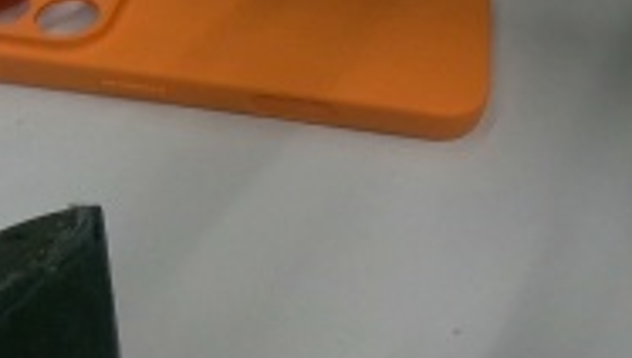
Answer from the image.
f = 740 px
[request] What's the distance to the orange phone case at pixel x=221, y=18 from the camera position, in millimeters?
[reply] 215 millimeters.
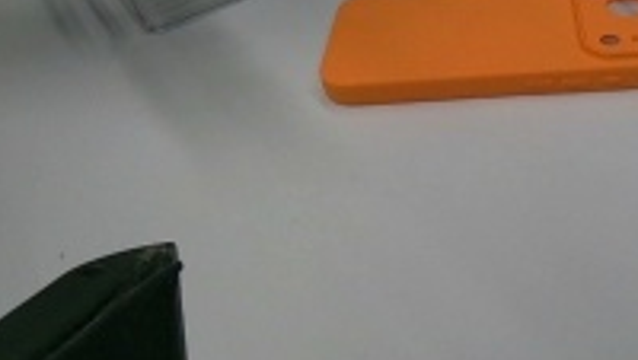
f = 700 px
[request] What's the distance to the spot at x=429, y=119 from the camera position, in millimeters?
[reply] 271 millimeters.
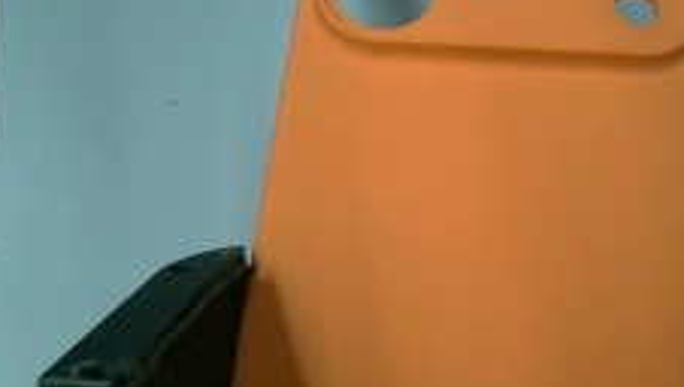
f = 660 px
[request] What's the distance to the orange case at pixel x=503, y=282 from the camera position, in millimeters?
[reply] 82 millimeters.
